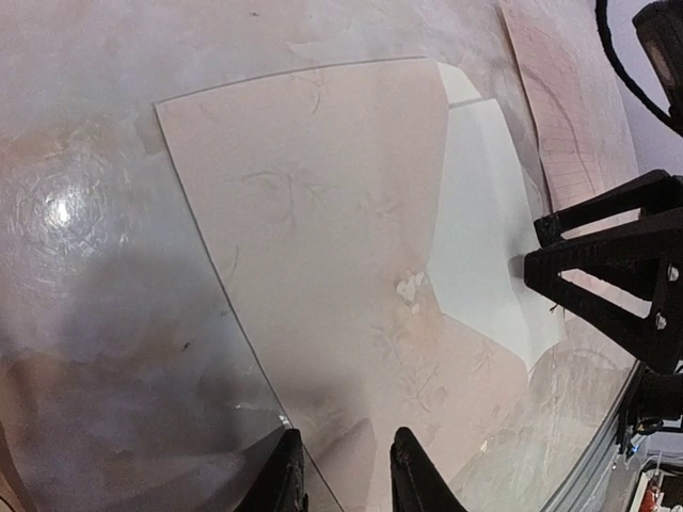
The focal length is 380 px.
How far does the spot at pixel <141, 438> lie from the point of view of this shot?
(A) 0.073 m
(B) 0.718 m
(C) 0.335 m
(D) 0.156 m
A
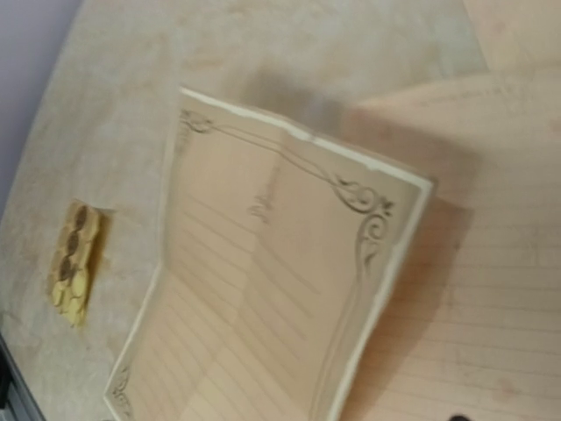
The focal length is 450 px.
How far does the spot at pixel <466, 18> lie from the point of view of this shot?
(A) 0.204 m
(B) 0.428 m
A
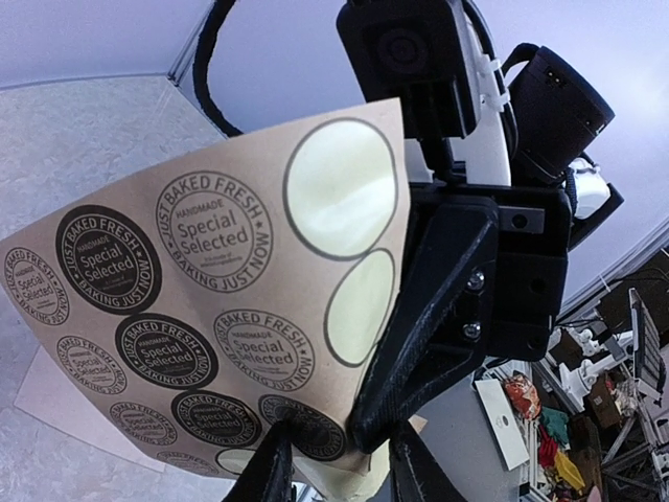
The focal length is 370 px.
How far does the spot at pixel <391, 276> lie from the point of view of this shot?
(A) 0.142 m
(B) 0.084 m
B
